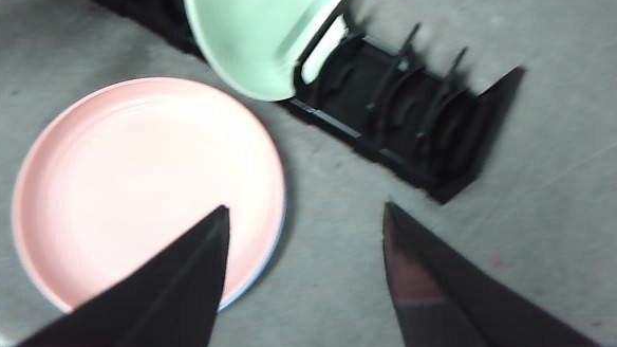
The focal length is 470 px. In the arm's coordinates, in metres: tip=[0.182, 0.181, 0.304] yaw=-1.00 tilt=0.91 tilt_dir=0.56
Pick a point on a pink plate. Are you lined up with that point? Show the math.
Pink plate: pixel (145, 154)
Going straight down, the gripper lands at: (293, 334)
Gap right in the picture ~ -0.134 m
Gap up in the picture ~ 0.138 m
Picture right, in the arm's axes = (cos(yaw), sin(yaw)) = (cos(-1.00), sin(-1.00)) = (0.540, -0.841)
Picture up, in the arm's axes = (-sin(yaw), cos(yaw)) = (0.841, 0.540)
Move = gap right * picture right + gap up * picture up = -0.134 * (0.540, -0.841) + 0.138 * (0.841, 0.540) = (0.044, 0.187) m
Target = tip + move = (0.182, 0.181) + (0.044, 0.187) = (0.226, 0.368) m
Distance to move = sqrt(0.044**2 + 0.187**2) = 0.192 m
Lined up (within 0.02 m)? 0.192 >= 0.02, so no
